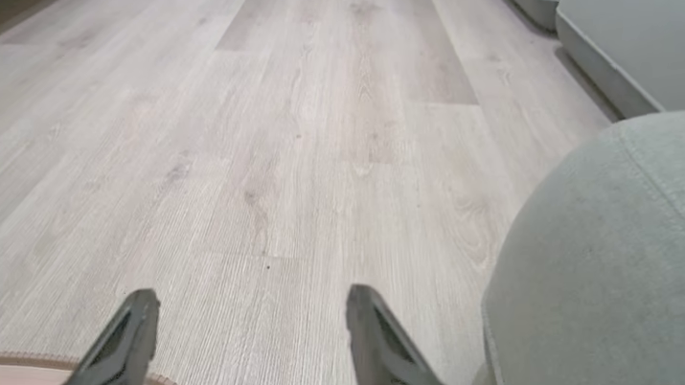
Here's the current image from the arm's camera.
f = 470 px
**Find the distance between the surface at (218, 124) and the camera. (in millimeters) No need to be exact. Digits only.**
1124

**How much distance separates the camera from the surface at (309, 289) (millimeters)? No need to be exact. Digits only.**
715

**For my depth test, please say which of the surface at (678, 300) and the surface at (211, 74) is the farther object.**
surface at (211, 74)

**Tell me if the surface at (300, 160) is farther away than the surface at (23, 96).**
No.

**Find the real distance, not the image one, between the surface at (309, 289) and the surface at (211, 74). (in millimeters) No need to be exact. Digits only.**
887

**Tell me the distance from the viewpoint to the surface at (252, 128). (in millimeters) No need to be exact. Digits only.**
1118

**Estimate how far the surface at (252, 128) lies from the surface at (23, 96) in the physical scene. (in millimeters) No need to be exact. Digits only.**
667

